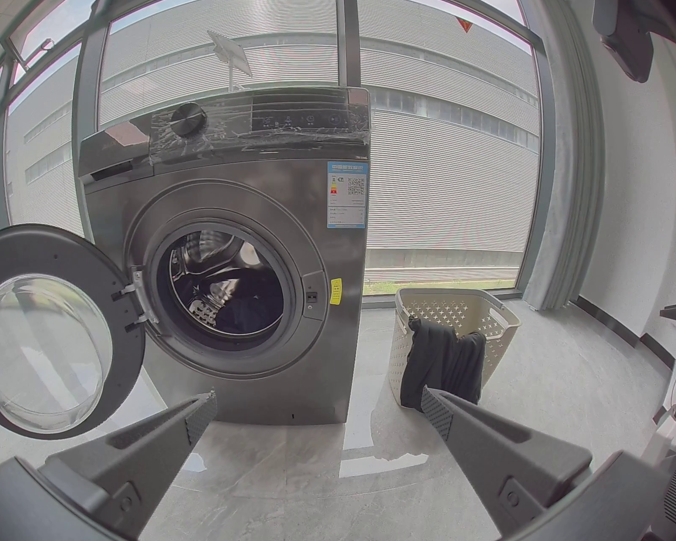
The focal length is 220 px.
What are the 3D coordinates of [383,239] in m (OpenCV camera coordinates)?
(0.257, -0.174, 1.249)

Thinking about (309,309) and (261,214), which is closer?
(261,214)

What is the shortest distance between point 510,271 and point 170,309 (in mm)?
2060

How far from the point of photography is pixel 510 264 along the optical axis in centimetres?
148.5

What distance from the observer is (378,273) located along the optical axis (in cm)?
132.1

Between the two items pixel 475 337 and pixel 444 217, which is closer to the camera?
pixel 475 337

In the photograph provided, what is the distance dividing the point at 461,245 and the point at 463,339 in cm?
100.2

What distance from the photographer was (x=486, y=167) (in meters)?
1.181

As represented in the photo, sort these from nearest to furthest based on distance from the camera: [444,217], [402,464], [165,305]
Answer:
1. [165,305]
2. [402,464]
3. [444,217]

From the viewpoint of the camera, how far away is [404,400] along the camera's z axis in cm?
53.8

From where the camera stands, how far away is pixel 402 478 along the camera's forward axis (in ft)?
1.432

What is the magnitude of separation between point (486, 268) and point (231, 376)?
1696 mm

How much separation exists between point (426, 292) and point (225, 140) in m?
0.734

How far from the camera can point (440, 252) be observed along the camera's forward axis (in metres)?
1.341

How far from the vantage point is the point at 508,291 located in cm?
151.4

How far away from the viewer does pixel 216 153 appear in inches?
11.69

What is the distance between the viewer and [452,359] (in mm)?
520

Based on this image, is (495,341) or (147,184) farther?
(495,341)

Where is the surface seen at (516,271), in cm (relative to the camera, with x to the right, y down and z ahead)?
(143.9, -1.3, 152.3)

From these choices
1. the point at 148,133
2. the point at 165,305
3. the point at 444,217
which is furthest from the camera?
the point at 444,217

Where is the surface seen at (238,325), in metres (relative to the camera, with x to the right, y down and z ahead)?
(-0.265, 0.147, 0.539)

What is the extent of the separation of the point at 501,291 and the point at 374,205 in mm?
1220

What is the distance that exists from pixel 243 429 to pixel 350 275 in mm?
589
